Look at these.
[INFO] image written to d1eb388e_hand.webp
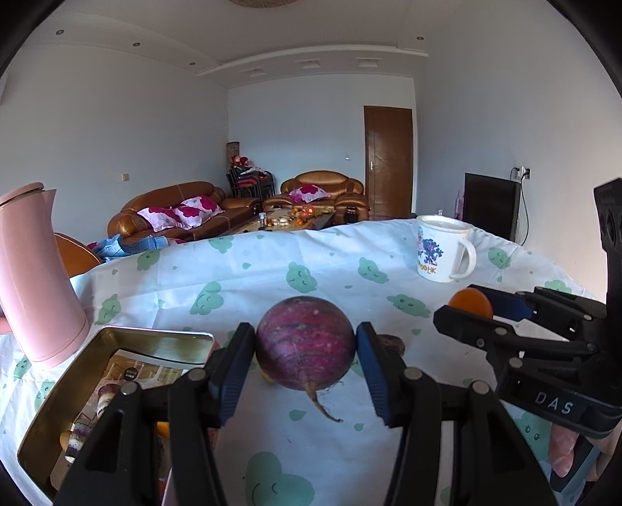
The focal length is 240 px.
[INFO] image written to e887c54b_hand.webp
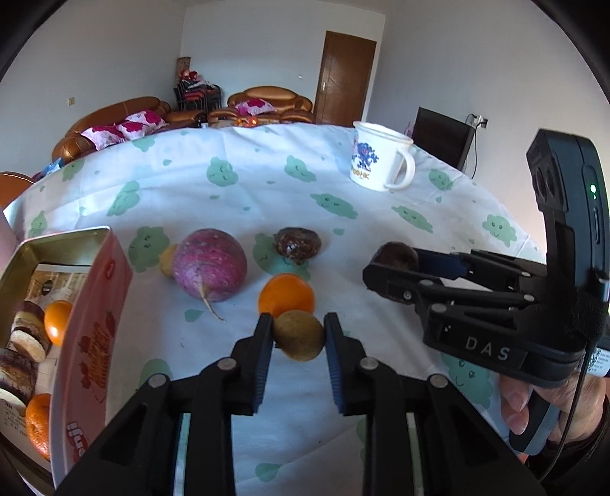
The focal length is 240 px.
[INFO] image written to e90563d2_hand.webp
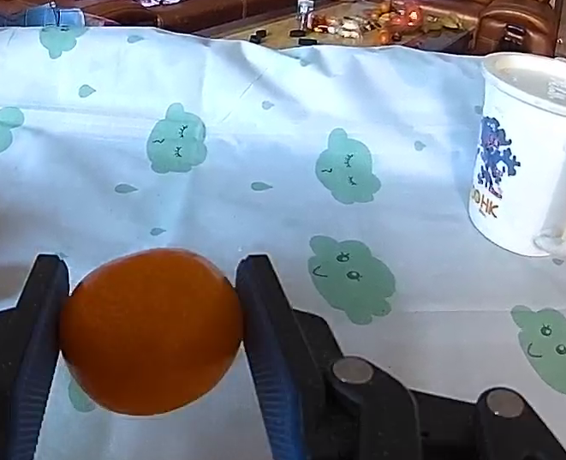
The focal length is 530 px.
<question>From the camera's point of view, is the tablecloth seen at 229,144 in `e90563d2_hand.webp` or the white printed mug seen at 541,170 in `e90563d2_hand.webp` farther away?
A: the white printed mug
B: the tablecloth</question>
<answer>B</answer>
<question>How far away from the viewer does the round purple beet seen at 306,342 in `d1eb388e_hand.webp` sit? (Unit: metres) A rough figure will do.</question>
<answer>0.1 meters</answer>
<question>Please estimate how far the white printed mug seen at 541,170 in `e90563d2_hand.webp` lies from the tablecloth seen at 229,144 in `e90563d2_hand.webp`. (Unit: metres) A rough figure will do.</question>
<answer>0.2 meters</answer>
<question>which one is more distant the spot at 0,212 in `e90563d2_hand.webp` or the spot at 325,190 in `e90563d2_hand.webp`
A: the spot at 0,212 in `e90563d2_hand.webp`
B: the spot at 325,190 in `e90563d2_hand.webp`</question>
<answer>B</answer>
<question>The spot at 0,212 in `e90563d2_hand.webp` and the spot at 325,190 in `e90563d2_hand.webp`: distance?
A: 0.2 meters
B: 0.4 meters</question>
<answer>A</answer>
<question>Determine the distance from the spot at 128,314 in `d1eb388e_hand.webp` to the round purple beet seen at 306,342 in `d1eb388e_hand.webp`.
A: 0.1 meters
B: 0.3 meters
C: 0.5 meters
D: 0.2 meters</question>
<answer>B</answer>
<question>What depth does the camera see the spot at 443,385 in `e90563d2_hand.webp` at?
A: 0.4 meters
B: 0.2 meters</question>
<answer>B</answer>
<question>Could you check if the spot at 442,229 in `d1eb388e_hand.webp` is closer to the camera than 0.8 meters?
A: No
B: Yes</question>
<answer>B</answer>
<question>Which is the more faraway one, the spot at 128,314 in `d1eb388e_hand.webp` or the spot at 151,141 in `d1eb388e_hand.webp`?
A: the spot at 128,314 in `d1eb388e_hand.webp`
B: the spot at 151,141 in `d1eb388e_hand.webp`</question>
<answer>B</answer>
